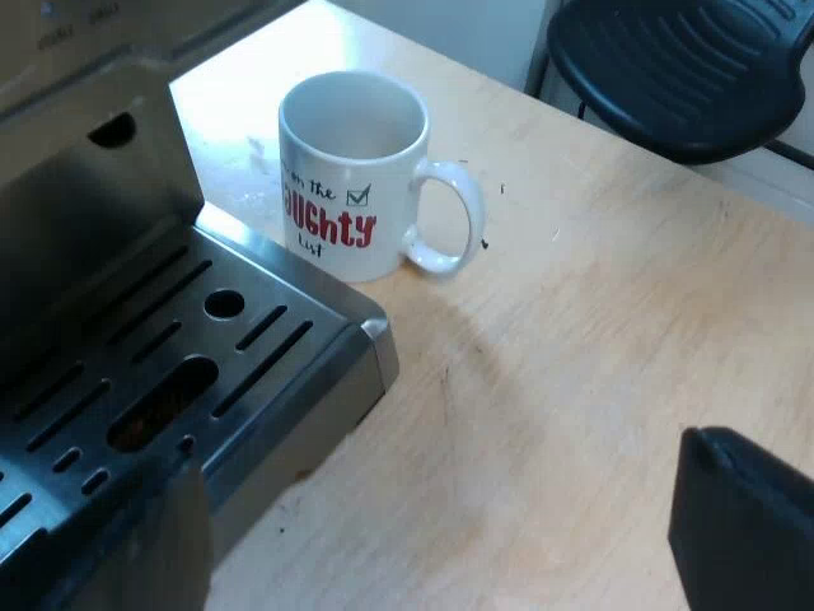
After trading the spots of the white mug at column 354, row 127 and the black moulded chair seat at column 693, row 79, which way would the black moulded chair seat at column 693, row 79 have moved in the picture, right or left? Left.
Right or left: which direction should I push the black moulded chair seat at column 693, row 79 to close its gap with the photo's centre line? Left.
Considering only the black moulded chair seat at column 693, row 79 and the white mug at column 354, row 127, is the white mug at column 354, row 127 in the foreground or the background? The foreground.
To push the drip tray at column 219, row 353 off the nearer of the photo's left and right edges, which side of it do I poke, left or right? Right.
